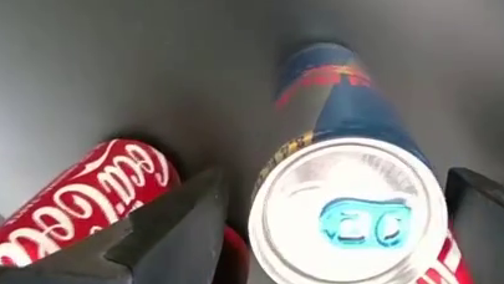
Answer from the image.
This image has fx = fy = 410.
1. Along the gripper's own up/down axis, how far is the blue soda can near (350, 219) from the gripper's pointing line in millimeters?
7 mm down
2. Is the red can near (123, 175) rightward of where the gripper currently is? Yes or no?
no
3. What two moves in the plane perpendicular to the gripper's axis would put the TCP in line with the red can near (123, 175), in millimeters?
97 mm left / 42 mm down
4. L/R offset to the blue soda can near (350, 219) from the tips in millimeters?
3 mm right
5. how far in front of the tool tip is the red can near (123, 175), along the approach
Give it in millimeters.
around 81 mm
